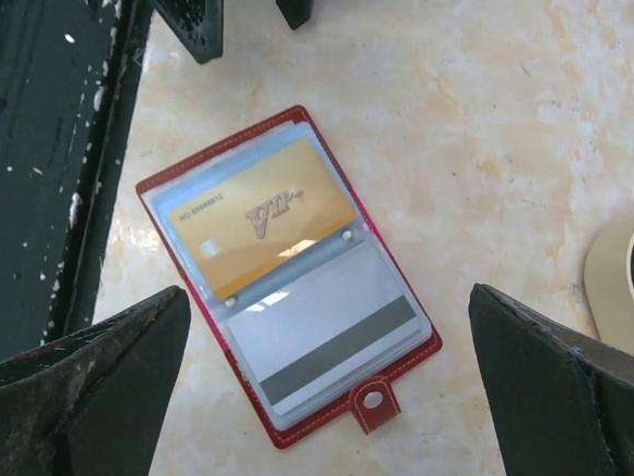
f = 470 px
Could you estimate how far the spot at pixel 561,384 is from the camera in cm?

roughly 8.8 centimetres

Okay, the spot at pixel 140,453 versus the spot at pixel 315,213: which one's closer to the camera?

the spot at pixel 140,453

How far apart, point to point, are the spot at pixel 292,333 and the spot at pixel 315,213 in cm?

roughly 6.4 centimetres

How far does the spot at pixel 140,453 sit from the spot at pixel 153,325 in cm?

roughly 3.1 centimetres

